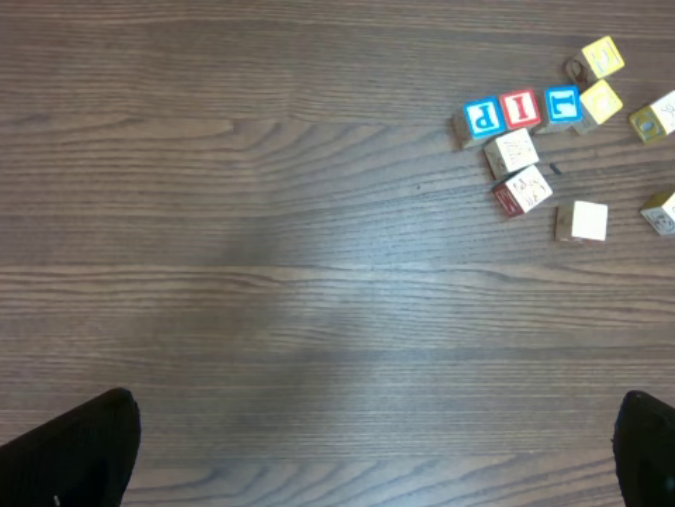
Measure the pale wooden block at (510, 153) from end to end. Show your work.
Actual span: about 3.6 cm
Endpoints: (489, 162), (531, 145)
Span in pixels = sqrt((531 - 489)^2 + (162 - 145)^2) = 45 px
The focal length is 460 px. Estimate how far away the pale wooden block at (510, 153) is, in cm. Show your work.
Distance = focal length * actual span / span in pixels = 460 * 3.6 / 45 = 36.8 cm
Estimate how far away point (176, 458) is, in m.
0.362
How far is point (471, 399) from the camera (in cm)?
39.1
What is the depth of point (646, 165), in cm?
42.2
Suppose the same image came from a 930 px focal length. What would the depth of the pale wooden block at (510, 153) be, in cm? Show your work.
Distance = focal length * actual span / span in pixels = 930 * 3.6 / 45 = 74.4 cm
